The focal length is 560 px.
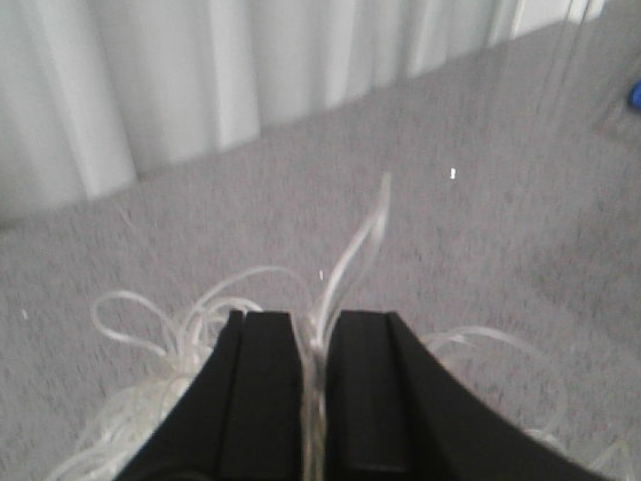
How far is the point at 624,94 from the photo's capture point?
2.176ft

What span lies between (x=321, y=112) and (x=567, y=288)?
320 millimetres

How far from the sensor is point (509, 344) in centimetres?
38.8

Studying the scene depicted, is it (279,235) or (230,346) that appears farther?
(279,235)

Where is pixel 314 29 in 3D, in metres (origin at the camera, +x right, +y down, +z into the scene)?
(-0.006, -0.214, 0.563)

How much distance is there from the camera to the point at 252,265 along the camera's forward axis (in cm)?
43.7

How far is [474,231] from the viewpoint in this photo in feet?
1.553

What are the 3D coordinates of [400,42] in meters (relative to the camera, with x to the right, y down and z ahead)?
(0.093, -0.231, 0.652)

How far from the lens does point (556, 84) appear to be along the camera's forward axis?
683 millimetres

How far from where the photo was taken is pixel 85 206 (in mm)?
486

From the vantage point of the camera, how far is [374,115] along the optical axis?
617 millimetres

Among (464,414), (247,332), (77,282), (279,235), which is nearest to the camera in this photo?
(464,414)

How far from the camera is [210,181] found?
1.705ft

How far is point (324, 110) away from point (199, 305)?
0.996ft

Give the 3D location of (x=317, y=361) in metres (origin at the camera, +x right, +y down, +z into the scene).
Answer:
(-0.001, 0.025, 0.119)

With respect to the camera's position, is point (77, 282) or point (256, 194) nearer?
point (77, 282)

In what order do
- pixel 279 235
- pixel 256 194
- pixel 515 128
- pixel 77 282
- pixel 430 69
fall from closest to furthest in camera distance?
1. pixel 77 282
2. pixel 279 235
3. pixel 256 194
4. pixel 515 128
5. pixel 430 69

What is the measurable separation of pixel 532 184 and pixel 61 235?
0.417m

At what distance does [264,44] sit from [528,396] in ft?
1.267

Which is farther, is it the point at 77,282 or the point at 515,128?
the point at 515,128

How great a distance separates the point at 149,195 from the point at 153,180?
0.074 feet

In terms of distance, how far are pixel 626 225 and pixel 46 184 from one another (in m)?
0.497

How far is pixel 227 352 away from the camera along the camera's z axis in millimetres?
97
